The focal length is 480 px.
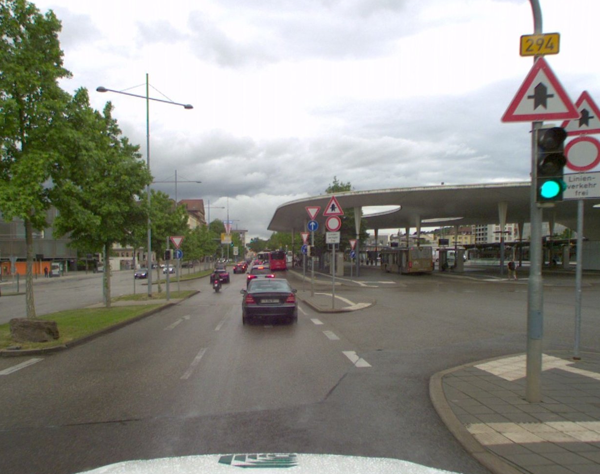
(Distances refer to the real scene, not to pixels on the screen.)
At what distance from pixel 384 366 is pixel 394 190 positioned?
36.1 meters

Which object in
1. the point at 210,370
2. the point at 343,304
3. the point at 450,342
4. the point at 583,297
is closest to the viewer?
the point at 210,370

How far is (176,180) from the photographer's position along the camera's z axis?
59.1 m

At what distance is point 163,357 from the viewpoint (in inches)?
341

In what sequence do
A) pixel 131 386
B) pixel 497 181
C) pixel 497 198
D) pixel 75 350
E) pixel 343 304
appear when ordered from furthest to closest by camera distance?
pixel 497 198 > pixel 497 181 > pixel 343 304 > pixel 75 350 > pixel 131 386

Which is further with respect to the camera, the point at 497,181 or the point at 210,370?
the point at 497,181

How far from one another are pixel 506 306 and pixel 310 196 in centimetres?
3106

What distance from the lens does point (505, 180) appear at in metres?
40.7

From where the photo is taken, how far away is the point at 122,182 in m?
18.5

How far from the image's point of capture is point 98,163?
13.1 metres

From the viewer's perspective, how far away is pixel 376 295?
26539 millimetres

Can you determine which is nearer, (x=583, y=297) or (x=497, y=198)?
(x=583, y=297)

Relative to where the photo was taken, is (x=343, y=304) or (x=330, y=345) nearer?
(x=330, y=345)

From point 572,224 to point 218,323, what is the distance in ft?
238

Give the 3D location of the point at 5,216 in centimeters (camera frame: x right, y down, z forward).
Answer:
(-727, -49, 1109)

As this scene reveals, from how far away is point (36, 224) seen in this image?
41.3ft

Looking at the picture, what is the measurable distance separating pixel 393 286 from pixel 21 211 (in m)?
27.5

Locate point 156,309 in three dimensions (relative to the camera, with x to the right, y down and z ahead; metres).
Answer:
(-6.00, 2.99, 19.06)

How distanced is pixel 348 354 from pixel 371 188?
3615 centimetres

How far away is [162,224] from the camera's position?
30.1 m

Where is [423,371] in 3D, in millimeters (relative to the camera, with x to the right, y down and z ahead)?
(1864, 2040, 7404)

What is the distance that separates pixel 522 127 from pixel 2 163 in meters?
10.5

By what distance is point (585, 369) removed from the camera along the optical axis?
7492mm
